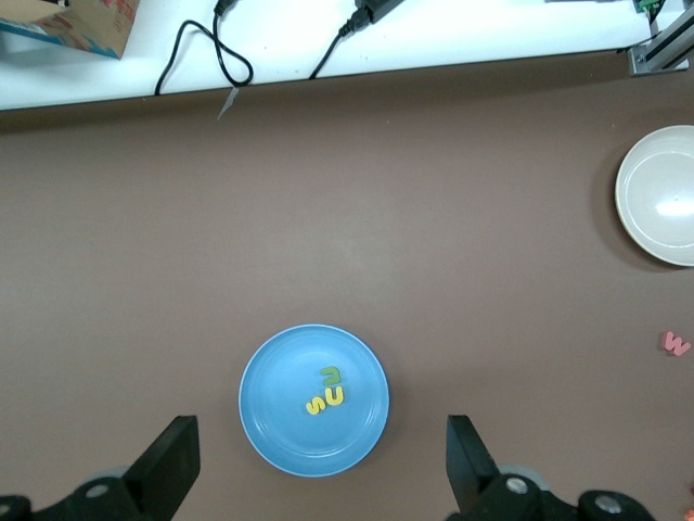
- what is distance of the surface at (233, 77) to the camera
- Measured from the camera, the surface at (233, 77) is 63 centimeters away.
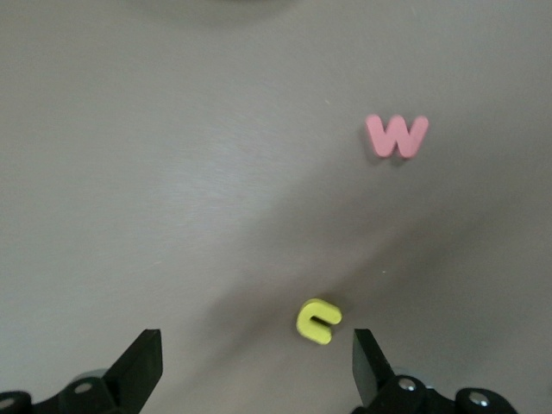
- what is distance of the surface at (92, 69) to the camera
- Measured from the camera, the surface at (92, 69) is 21 centimeters away.
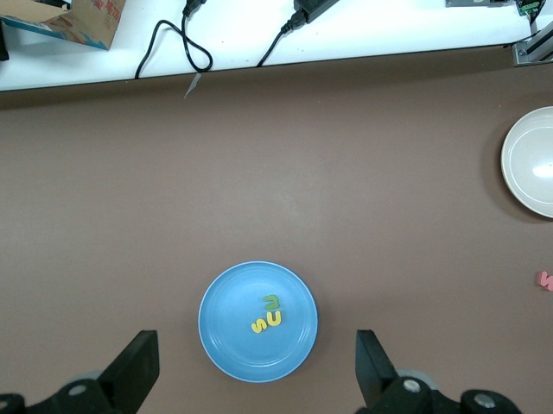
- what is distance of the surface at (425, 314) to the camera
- Measured from the camera, the surface at (425, 314) is 57 centimeters away.
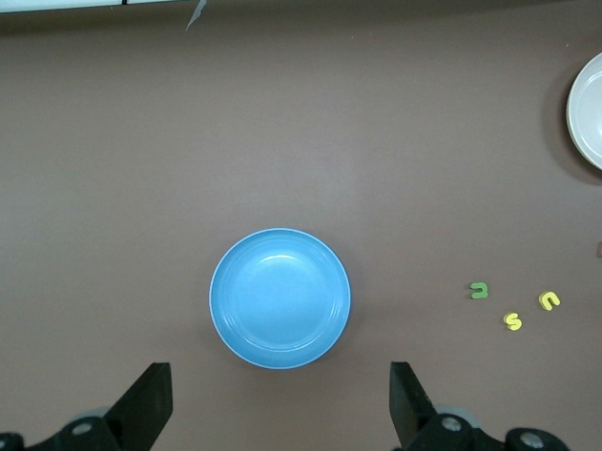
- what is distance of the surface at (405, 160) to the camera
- Measured from the camera, the surface at (405, 160) is 55 centimeters away.
